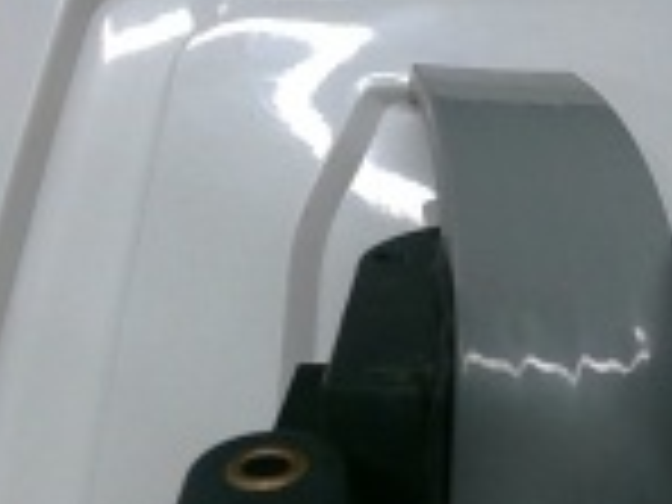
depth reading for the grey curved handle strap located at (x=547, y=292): 9 centimeters
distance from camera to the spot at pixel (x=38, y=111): 20 centimeters
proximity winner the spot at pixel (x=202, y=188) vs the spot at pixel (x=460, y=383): the spot at pixel (x=460, y=383)
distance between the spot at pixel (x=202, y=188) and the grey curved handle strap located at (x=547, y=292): 12 centimeters
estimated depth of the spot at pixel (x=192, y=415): 18 centimeters
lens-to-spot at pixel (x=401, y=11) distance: 21 centimeters
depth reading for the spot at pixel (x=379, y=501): 8 centimeters
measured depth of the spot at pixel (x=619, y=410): 9 centimeters
